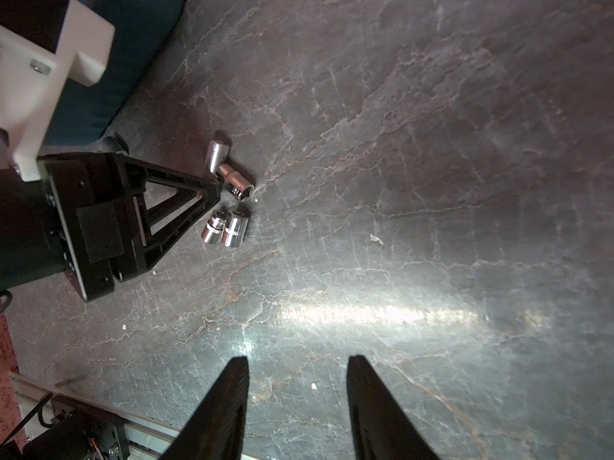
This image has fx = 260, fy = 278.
Q1. What is the distance between the camera and pixel (462, 178)? (Unit: centimetres)
A1. 15.2

Q2. What is the distance between the camera and pixel (535, 348)? (Unit: centimetres)
A2. 15.2

Q3. What is the distance between the camera and pixel (421, 46)? (Unit: centimetres)
A3. 14.9

Q4. What is the distance between the camera and pixel (195, 326)? (Unit: centimetres)
A4. 26.2

Q5. What is the distance between the camera and pixel (170, 184)? (Unit: centimetres)
A5. 16.6

Q6. What is the distance between the camera and pixel (253, 80)? (Unit: centimetres)
A6. 19.3

Q7. Say how far pixel (253, 80) is from pixel (462, 178). (Unit: centimetres)
A7. 15.6

